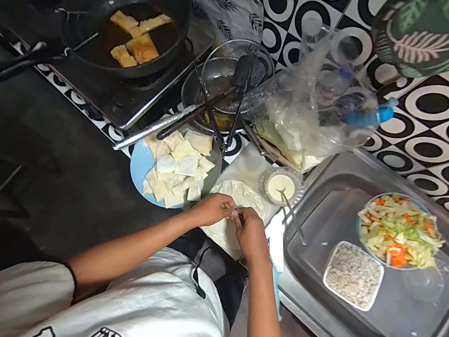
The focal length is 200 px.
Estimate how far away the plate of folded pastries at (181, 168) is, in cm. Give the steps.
Endpoints: (129, 167), (221, 167)
Actual span ≈ 27.3 cm
Span in the image = 221 - 129 = 92 px
Depth = focal length * actual span / span in the image = 200 * 27.3 / 92 = 59.3 cm
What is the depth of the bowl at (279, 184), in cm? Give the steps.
Endpoints: (261, 188), (304, 188)
Actual span ≈ 12.8 cm
Span in the image = 304 - 261 = 43 px
Depth = focal length * actual span / span in the image = 200 * 12.8 / 43 = 59.5 cm
